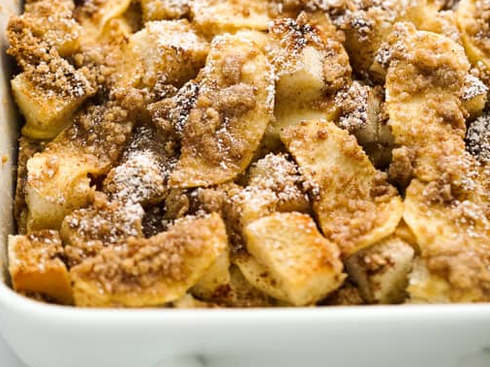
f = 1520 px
The point at x=445, y=76 from the caramelized apple piece at x=226, y=112, distance? (Unit: inches) approx 3.1 inches
How much distance separates the camera from the caramelized apple piece at x=226, y=112? (Unit: inches) The caramelized apple piece at x=226, y=112 sits about 21.2 inches away.
Distance of the point at x=445, y=76 from the lens? (Unit: inches) 21.4 inches, roughly.
